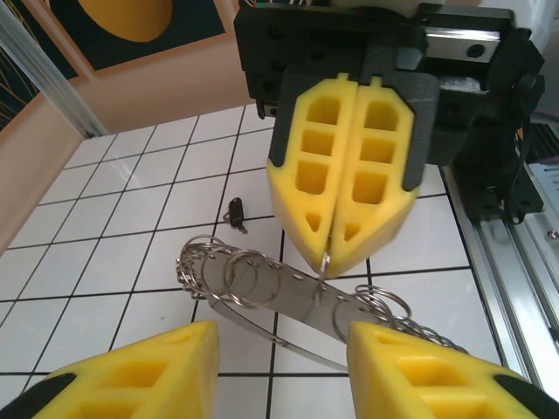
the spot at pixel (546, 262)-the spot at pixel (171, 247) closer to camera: The spot at pixel (546, 262).
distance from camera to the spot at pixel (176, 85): 73.9 centimeters.
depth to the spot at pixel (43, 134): 73.4 centimeters.
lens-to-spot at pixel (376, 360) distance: 7.0 centimeters.
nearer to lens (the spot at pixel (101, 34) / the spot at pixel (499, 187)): The spot at pixel (499, 187).
